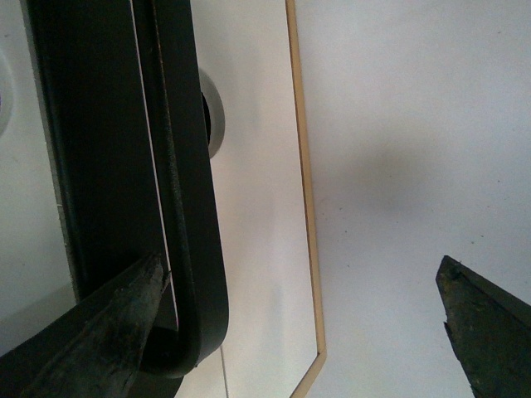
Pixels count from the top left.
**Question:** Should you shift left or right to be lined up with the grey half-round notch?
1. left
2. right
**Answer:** 1

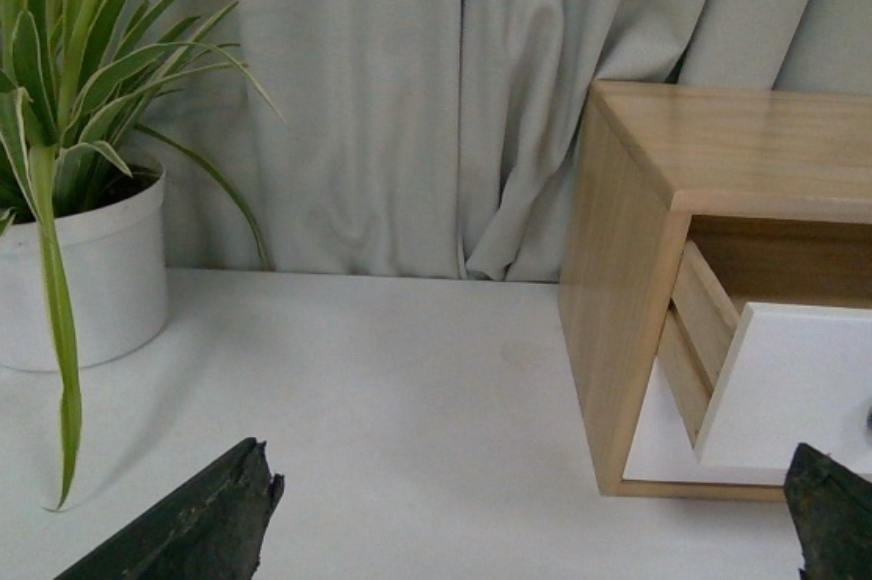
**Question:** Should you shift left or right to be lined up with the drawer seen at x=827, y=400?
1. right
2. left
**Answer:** 1

